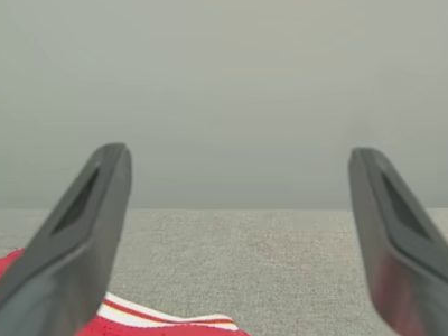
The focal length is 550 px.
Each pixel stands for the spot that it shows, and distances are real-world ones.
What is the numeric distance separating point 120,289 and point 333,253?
0.146 meters

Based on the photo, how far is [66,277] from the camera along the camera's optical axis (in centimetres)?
8.1

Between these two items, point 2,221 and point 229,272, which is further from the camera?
point 2,221

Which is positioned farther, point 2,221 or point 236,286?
point 2,221

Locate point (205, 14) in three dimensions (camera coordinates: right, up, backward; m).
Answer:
(-0.020, 0.165, -0.582)

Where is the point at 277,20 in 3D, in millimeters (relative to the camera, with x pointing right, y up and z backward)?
(56, 156, -572)

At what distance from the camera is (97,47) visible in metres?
0.622

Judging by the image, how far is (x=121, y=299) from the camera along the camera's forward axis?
35.4 cm

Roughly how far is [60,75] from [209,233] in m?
0.329

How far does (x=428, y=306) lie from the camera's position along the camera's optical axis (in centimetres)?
7.6

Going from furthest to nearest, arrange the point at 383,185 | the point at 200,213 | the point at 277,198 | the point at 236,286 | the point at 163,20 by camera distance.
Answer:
the point at 277,198 → the point at 163,20 → the point at 200,213 → the point at 236,286 → the point at 383,185

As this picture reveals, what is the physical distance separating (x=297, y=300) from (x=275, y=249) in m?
0.060

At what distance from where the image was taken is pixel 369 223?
0.306 feet

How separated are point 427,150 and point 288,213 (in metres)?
0.247

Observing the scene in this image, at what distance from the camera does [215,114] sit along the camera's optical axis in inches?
25.16

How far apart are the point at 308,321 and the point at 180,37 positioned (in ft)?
1.219

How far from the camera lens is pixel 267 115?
630 millimetres

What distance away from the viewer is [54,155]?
0.706 meters

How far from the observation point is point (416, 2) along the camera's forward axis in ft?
1.777

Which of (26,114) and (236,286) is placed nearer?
(236,286)

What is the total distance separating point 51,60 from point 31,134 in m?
0.110

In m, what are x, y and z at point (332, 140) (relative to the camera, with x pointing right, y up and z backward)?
(0.123, 0.032, -0.632)

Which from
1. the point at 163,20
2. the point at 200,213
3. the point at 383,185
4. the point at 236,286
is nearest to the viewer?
the point at 383,185
